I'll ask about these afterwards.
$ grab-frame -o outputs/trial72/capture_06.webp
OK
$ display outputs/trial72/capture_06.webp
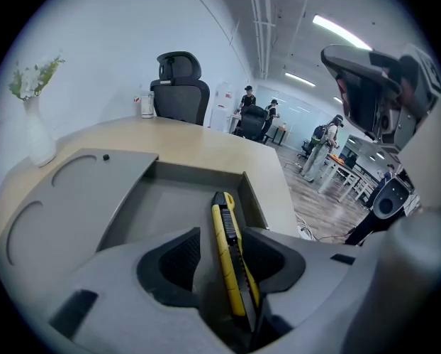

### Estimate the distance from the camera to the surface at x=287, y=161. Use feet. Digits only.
9.2

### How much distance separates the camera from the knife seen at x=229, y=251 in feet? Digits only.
0.3

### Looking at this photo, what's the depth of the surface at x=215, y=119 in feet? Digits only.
5.9

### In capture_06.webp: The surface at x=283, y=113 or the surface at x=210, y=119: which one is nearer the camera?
surface at x=210, y=119

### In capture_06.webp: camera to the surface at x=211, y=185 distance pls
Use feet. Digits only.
0.6

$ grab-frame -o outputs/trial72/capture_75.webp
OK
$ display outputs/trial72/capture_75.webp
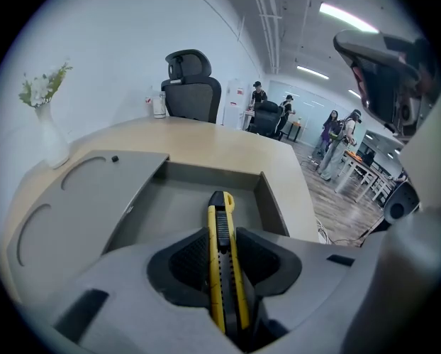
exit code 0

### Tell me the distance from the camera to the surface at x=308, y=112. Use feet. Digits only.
10.5

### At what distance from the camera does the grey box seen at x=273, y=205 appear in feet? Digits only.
0.4

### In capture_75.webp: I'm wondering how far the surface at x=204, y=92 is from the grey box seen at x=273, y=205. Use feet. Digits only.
2.1

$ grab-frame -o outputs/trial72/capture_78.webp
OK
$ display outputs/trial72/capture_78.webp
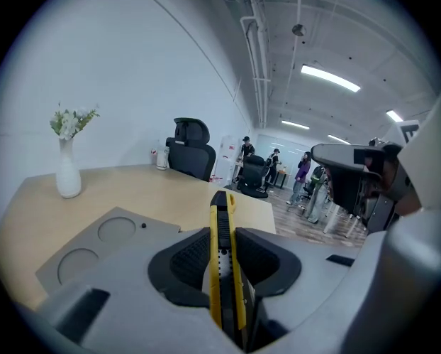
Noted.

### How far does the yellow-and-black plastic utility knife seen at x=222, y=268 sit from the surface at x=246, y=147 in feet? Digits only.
12.8

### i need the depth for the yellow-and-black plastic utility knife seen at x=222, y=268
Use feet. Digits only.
0.3

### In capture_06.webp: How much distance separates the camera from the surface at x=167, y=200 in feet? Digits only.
0.4

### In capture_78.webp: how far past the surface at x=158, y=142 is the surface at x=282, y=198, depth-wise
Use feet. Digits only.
8.1

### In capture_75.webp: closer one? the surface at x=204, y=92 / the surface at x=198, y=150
surface at x=198, y=150

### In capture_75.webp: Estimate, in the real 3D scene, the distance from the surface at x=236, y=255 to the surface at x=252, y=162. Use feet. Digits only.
0.7

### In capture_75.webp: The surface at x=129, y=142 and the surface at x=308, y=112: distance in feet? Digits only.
18.0

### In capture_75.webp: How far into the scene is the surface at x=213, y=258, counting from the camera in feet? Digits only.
0.3

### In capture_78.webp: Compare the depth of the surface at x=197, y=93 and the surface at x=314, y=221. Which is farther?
surface at x=314, y=221

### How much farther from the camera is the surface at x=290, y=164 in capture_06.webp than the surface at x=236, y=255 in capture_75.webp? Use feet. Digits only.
8.4

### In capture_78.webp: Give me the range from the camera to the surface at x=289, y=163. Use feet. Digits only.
14.4

